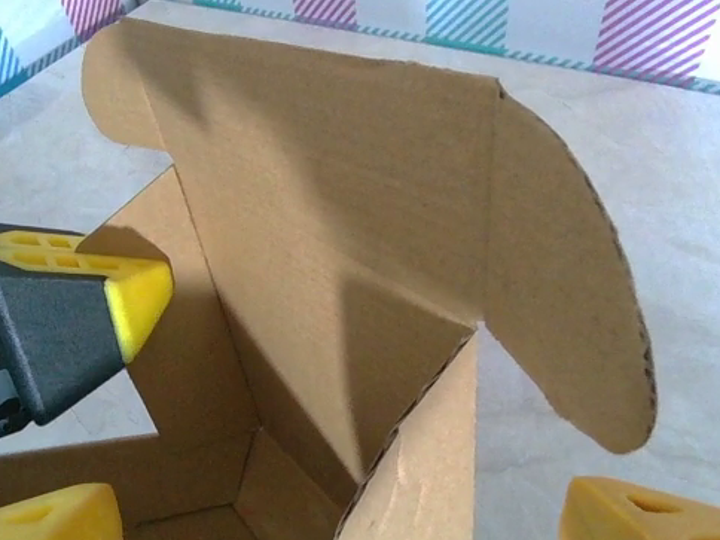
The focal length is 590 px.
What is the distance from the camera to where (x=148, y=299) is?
0.696 feet

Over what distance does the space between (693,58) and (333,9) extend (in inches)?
14.68

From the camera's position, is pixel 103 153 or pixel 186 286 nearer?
pixel 186 286

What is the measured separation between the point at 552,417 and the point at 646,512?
0.855 ft

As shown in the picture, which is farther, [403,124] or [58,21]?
[58,21]

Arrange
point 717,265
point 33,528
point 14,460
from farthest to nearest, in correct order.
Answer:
point 717,265, point 14,460, point 33,528

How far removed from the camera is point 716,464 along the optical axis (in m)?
0.299

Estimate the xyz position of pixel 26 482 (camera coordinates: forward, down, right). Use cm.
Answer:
(20.3, 7.8, -12.2)

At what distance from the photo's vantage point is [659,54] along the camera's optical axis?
534mm

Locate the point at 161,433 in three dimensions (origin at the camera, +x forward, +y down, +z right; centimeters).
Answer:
(25.4, 7.3, -8.9)

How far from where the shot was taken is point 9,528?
0.072 m

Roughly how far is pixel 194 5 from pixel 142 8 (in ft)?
0.225

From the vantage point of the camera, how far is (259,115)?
15.4cm

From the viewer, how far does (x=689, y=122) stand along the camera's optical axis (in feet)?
1.583

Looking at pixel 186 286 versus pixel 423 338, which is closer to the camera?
pixel 423 338

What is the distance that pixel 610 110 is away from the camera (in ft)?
1.651

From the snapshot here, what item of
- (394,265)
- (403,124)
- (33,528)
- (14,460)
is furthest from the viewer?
(14,460)

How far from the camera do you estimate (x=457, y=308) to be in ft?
0.422

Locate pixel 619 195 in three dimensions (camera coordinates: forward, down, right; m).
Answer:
(0.435, -0.054, 0.188)

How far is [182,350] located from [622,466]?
228 mm

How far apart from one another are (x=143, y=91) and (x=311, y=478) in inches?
7.03

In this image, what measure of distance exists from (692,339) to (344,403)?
0.809 ft

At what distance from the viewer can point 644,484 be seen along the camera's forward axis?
295 mm
